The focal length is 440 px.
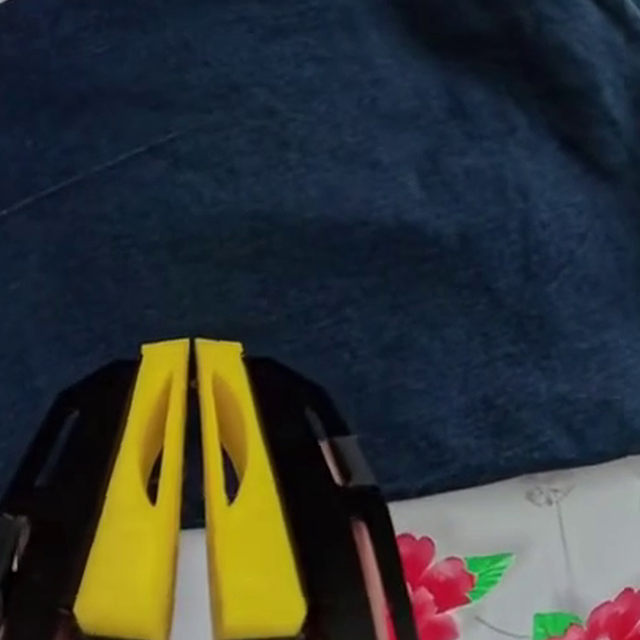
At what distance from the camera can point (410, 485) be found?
8.37 inches

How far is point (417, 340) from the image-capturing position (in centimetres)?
22.2

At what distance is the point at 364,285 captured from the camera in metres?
0.22

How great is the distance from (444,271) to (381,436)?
0.281ft

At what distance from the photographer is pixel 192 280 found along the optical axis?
210 millimetres

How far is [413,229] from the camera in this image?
0.22 meters

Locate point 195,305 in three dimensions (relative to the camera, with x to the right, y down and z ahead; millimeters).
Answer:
(-60, -8, 211)

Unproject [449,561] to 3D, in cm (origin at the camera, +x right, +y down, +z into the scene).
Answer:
(8.3, 13.4, 23.7)

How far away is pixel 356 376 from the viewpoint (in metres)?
0.22

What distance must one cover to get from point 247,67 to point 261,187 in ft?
0.22

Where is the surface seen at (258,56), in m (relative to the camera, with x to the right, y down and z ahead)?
(-0.024, -0.139, 0.214)

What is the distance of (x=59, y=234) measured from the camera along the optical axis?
20.1 cm

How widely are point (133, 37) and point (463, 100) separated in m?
0.18

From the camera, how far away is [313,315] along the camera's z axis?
8.58 inches

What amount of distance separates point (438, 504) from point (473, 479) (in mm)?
32

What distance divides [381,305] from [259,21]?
0.16m

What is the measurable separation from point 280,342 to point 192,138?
0.367ft

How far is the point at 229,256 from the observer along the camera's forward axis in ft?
0.70
